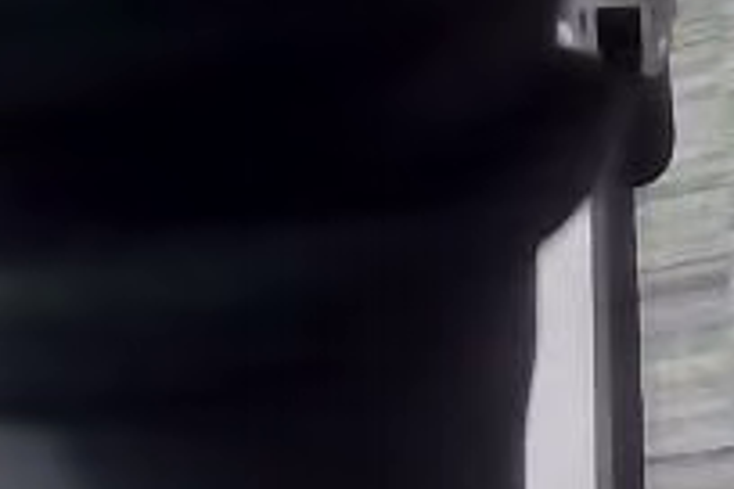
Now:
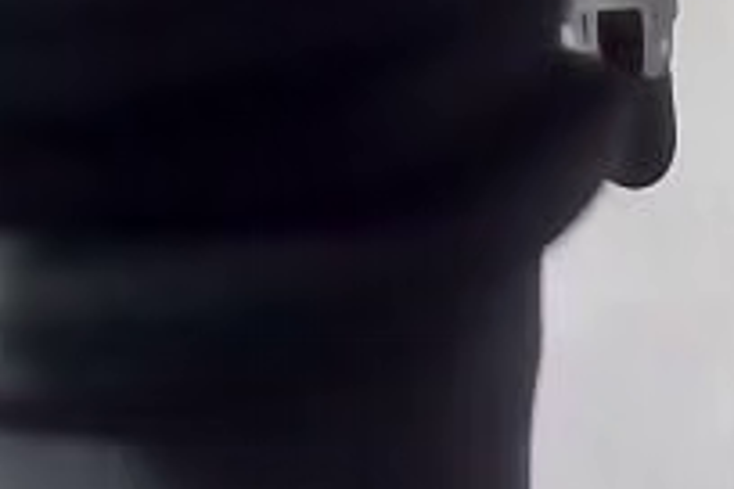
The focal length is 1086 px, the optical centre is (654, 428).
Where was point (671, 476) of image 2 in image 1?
out of view
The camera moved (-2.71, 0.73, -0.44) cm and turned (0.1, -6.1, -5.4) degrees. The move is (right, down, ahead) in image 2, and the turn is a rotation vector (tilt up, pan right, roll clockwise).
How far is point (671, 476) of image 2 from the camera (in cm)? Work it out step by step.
In image 1: out of view, so can't triangulate
Depth by eye ≈ 58.6 cm
